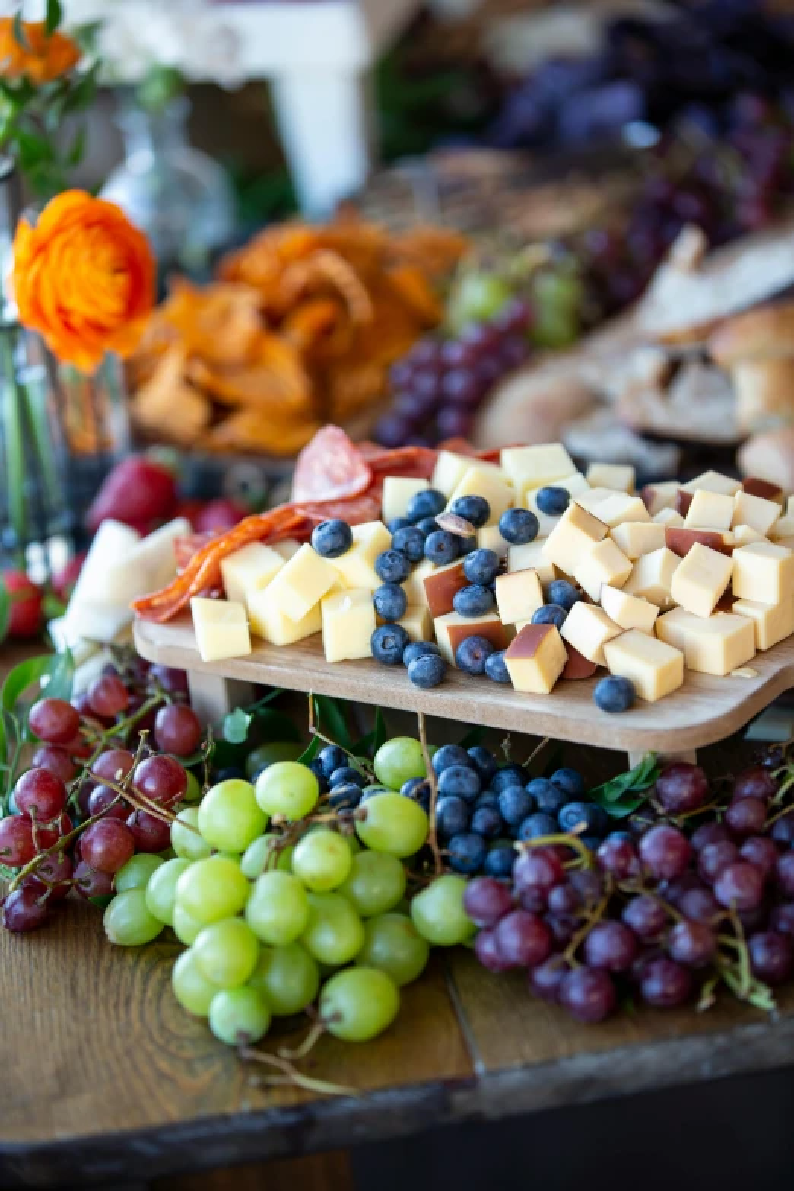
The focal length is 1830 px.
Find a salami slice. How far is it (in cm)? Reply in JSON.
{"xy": [330, 469], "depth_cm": 73.3}
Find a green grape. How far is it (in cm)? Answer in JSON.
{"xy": [231, 816], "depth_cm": 58.9}
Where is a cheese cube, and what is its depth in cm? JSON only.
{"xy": [467, 628], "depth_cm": 63.2}
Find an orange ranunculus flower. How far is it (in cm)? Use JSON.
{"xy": [84, 279], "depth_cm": 74.1}
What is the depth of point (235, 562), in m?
0.673
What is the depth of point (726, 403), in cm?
88.1
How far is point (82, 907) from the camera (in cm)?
63.0
